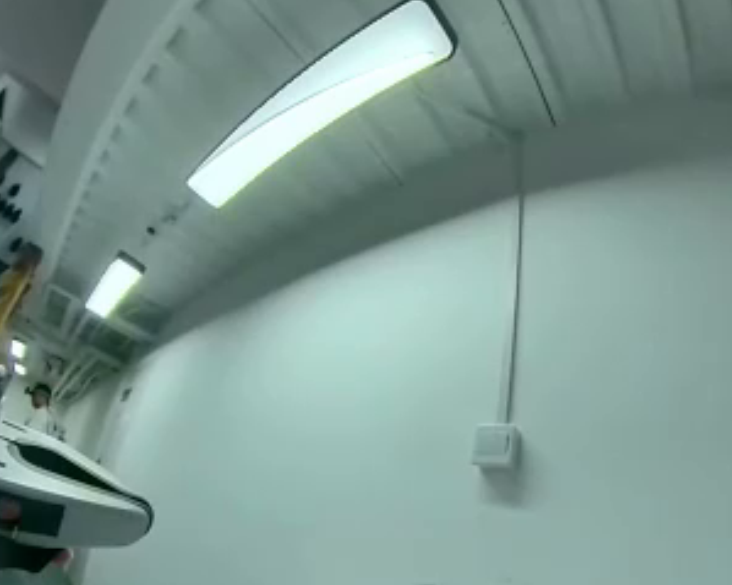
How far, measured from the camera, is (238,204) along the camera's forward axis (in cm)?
210.4

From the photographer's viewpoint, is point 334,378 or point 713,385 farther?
point 334,378

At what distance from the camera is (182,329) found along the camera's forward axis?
277.5 centimetres

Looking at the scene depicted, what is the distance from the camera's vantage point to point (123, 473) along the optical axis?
2204mm

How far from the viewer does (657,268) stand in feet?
2.236

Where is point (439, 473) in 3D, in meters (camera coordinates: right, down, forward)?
(0.152, 0.386, 0.715)

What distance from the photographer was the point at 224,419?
5.028 ft

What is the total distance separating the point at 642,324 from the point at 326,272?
125.6 centimetres

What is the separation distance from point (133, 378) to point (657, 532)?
3.875m

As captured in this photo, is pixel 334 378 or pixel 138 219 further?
pixel 138 219

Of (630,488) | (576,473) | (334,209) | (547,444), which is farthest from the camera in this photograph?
(334,209)

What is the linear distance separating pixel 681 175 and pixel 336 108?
98.9cm

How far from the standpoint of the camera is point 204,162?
1446 millimetres

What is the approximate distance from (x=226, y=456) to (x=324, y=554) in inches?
28.69

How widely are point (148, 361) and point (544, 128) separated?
10.876ft

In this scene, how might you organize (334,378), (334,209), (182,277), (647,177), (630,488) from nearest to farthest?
(630,488), (647,177), (334,378), (334,209), (182,277)

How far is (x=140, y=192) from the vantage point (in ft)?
7.175

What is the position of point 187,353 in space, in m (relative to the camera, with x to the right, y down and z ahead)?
(-1.175, 0.345, 2.368)

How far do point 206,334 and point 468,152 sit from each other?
5.877 feet

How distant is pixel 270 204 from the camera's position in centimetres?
205.1

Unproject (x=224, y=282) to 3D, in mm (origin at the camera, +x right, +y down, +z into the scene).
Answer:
(-988, -96, 2644)

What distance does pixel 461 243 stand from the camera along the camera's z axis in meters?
1.172
